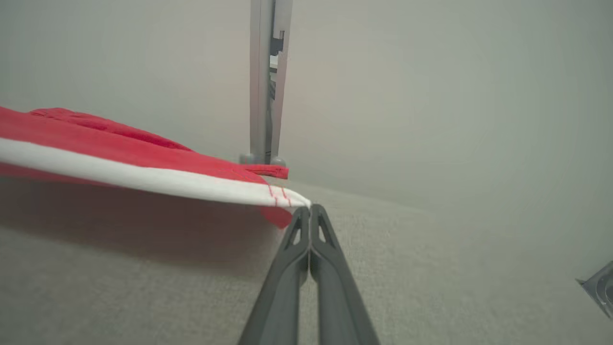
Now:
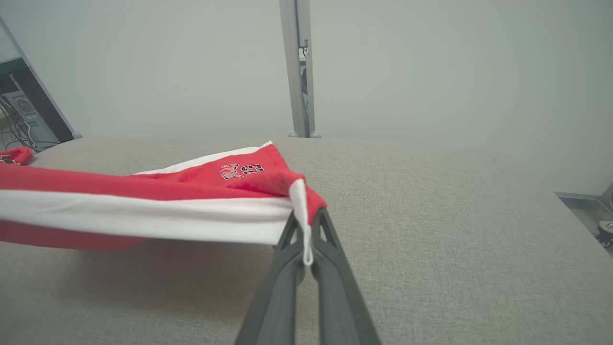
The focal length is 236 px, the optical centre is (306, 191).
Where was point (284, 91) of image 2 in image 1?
[243, 102]
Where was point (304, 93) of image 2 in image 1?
[270, 106]
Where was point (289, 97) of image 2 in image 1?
[248, 111]
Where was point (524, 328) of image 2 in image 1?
out of view
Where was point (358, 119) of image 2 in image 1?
[337, 158]
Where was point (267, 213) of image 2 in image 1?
moved
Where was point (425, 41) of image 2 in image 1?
[443, 76]
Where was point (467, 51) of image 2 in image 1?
[491, 100]
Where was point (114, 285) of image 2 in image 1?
out of view
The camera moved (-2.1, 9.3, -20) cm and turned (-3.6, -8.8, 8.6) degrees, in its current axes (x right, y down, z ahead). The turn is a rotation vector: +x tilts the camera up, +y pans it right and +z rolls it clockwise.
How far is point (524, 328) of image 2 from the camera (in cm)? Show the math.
Same point in image 1: out of view, so can't triangulate
Depth by eye ≈ 17.8 cm
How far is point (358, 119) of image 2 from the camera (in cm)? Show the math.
Same point in image 1: (337, 158)
Lens distortion: small
Without the rotation = (337, 158) rotated by (3.6, 8.8, -8.6) degrees = (369, 134)
Parallax in y = 134 - 119 = 15 px
Pixels from centre = 134 - 191 = -57 px
Depth = (focal length * move down - pixels from centre * move ahead) / parallax = (236 * 9.3 - (-57) * (-20)) / 15 = (2194.8 - 1140) / 15 = 1054.8 / 15 = 70.3 cm
